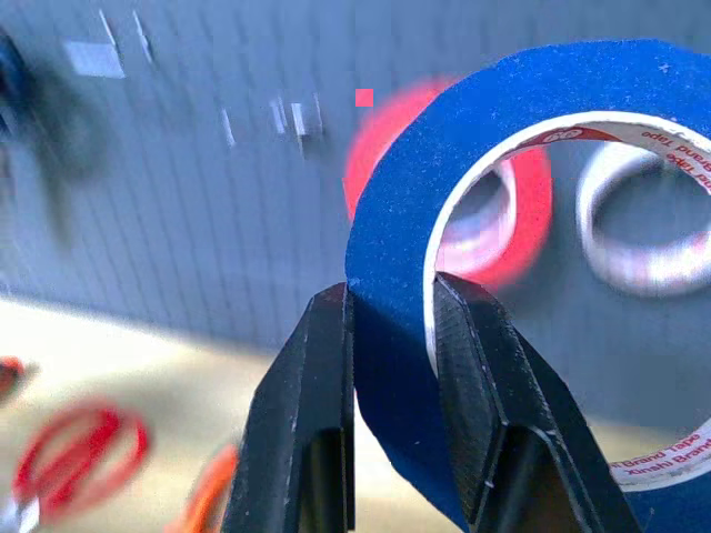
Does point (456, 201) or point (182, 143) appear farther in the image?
point (182, 143)

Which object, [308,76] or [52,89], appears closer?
[308,76]

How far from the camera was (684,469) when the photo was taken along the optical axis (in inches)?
3.79

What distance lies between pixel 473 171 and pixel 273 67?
9.54 inches

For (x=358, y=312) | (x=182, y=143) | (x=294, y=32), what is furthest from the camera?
(x=182, y=143)

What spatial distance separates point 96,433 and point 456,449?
383 mm

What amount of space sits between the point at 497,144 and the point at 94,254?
452mm

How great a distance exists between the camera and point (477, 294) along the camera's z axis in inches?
3.37

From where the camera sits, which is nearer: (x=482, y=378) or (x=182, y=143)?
(x=482, y=378)

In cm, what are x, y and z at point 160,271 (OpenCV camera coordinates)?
(-18.8, 0.2, 42.5)

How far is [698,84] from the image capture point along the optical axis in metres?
0.092

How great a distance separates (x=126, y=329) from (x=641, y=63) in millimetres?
478

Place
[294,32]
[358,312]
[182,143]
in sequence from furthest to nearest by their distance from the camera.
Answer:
1. [182,143]
2. [294,32]
3. [358,312]

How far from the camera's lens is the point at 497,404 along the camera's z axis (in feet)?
0.201

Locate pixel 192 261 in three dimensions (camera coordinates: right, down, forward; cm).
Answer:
(-14.9, -0.7, 40.6)

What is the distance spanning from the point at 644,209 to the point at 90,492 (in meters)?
0.439

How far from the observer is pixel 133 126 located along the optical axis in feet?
1.126

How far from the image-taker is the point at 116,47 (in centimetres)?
31.3

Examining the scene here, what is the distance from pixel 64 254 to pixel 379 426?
1.565 ft

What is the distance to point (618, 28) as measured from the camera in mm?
235

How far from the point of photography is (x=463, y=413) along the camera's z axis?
7.0 centimetres

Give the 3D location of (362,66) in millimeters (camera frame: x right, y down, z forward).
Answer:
(7, -132, 280)

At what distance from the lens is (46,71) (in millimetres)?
338
